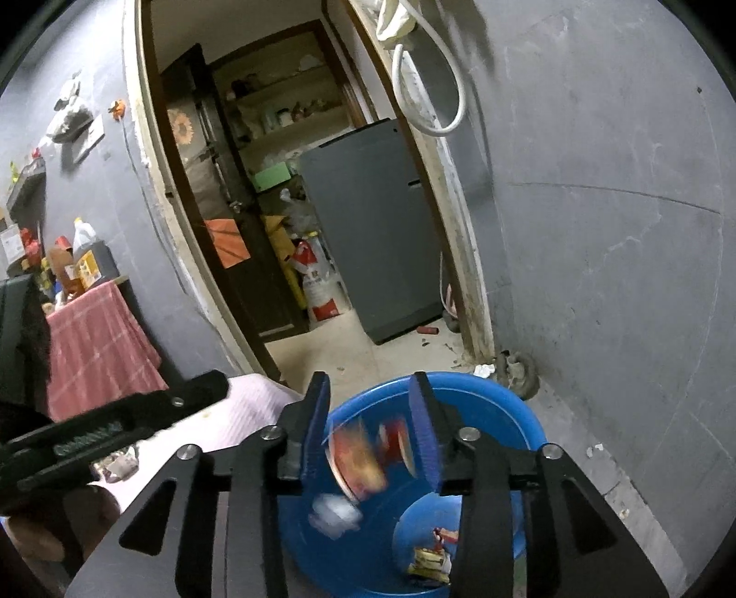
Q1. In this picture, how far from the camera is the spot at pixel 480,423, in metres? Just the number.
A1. 0.288

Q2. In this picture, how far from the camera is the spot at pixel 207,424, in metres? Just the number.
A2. 0.244

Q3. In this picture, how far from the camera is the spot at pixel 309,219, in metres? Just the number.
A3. 1.603

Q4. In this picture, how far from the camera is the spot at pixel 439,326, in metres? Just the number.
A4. 1.199

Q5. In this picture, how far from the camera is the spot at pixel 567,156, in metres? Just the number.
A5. 0.341

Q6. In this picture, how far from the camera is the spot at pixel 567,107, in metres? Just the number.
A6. 0.276

